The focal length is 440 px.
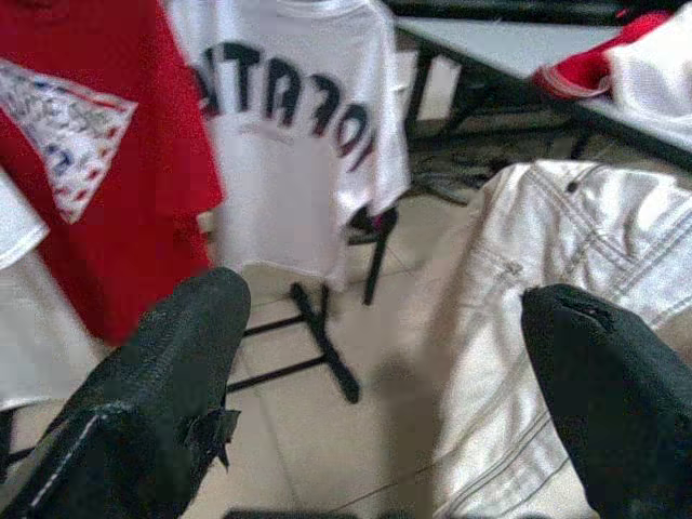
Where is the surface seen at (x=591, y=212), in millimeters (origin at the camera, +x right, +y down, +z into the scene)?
(178, -34, 324)

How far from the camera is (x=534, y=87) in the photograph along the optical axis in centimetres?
53.5

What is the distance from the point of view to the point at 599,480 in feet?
0.24

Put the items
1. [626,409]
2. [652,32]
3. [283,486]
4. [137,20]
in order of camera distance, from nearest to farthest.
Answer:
[626,409] < [137,20] < [652,32] < [283,486]

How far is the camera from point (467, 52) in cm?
60.4

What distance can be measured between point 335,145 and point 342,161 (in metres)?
0.03

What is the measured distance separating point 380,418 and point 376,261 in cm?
36.6

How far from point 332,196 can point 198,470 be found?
25.36 inches

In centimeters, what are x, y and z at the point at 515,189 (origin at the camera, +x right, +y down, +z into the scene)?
(14.4, -6.0, 38.4)

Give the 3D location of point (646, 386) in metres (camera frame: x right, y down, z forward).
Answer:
(0.043, 0.019, 0.064)

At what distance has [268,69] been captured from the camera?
1.978ft

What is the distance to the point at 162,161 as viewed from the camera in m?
0.51

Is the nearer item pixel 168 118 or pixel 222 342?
pixel 222 342

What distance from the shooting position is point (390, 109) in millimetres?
594

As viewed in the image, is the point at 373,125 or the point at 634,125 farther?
the point at 373,125

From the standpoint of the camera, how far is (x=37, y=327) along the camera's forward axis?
63.7 cm

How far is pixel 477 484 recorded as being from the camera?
1.064ft

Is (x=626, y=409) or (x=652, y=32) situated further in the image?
(x=652, y=32)

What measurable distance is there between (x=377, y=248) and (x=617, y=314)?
97.8 cm

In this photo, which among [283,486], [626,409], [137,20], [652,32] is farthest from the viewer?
[283,486]

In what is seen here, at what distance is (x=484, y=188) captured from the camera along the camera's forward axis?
0.42 meters

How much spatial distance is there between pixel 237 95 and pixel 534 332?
628 mm

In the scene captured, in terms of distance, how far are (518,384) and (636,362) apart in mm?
300
